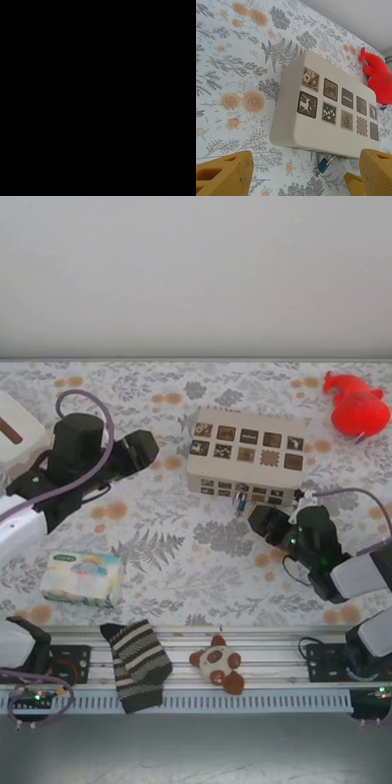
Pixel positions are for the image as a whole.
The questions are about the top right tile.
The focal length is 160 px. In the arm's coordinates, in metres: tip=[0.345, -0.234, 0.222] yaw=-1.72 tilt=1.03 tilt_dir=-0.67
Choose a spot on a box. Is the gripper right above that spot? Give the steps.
Box: pixel (325, 118)
Where the gripper would land: (220, 162)
Gap right in the image ≈ 0.141 m
Gap up in the image ≈ 0.073 m
Image right, in the arm's axes = (cos(yaw), sin(yaw)) = (cos(-1.72), sin(-1.72)) = (-0.149, -0.989)
Image up, in the arm's axes = (-sin(yaw), cos(yaw)) = (0.989, -0.149)
Move = gap right * image right + gap up * image up = 0.141 * (-0.149, -0.989) + 0.073 * (0.989, -0.149) = (0.051, -0.150) m
Goal = tip + move = (0.345, -0.234) + (0.051, -0.150) = (0.396, -0.384) m
Distance to move = sqrt(0.051^2 + (-0.150)^2) = 0.158 m
Lined up (within 0.02 m)? 0.158 >= 0.02, so no
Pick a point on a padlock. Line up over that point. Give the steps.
Padlock: pixel (323, 165)
Where the gripper would land: (220, 162)
Gap right in the image ≈ 0.200 m
Gap up in the image ≈ -0.004 m
Image right, in the arm's axes = (cos(yaw), sin(yaw)) = (cos(-1.72), sin(-1.72)) = (-0.149, -0.989)
Image up, in the arm's axes = (-sin(yaw), cos(yaw)) = (0.989, -0.149)
Move = gap right * image right + gap up * image up = 0.200 * (-0.149, -0.989) + (-0.004) * (0.989, -0.149) = (-0.034, -0.197) m
Goal = tip + move = (0.345, -0.234) + (-0.034, -0.197) = (0.311, -0.431) m
Distance to move = sqrt((-0.034)^2 + (-0.197)^2) = 0.200 m
Lined up before the move (within 0.02 m)? 0.200 >= 0.02, so no
